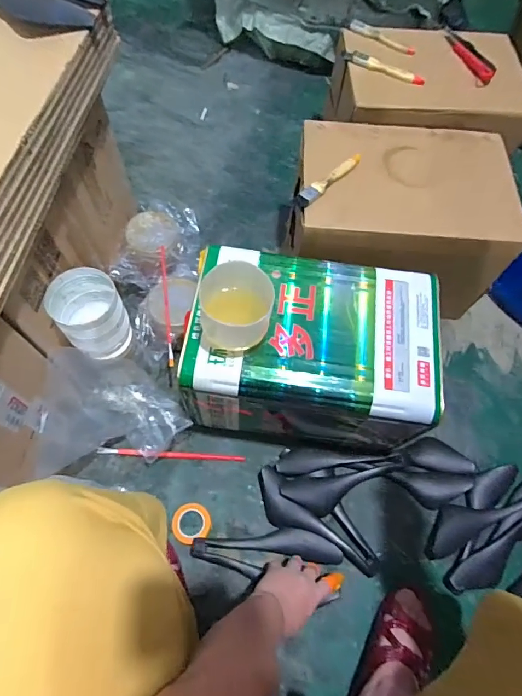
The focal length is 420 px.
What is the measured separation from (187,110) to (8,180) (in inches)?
28.89

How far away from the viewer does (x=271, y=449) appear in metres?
0.743

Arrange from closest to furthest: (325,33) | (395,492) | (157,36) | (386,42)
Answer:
(395,492) < (386,42) < (325,33) < (157,36)

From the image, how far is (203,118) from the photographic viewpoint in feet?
3.508

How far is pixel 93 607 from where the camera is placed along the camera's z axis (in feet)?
0.928

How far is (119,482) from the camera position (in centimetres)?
71.8

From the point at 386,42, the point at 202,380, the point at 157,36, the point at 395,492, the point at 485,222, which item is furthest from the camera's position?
the point at 157,36

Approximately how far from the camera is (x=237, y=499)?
2.334 feet

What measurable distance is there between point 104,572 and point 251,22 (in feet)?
4.209

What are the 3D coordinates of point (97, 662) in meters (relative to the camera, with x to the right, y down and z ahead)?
(-0.105, 0.202, 0.271)

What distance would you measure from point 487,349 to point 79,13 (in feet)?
2.914

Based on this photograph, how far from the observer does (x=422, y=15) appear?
0.982 metres

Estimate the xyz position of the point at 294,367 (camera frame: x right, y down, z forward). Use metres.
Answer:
(0.045, 0.027, 0.559)

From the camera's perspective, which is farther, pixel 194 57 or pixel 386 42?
pixel 194 57

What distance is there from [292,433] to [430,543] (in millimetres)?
290

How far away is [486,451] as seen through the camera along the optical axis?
2.525 feet

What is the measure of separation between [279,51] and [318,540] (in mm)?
1225

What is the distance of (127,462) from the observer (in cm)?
73.1

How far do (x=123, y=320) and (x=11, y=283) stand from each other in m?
0.163

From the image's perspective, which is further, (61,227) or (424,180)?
(424,180)

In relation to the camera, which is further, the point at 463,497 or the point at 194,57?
the point at 194,57

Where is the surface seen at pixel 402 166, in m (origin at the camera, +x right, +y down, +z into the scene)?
(0.234, -0.299, 0.693)

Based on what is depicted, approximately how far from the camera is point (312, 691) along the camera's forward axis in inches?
23.96
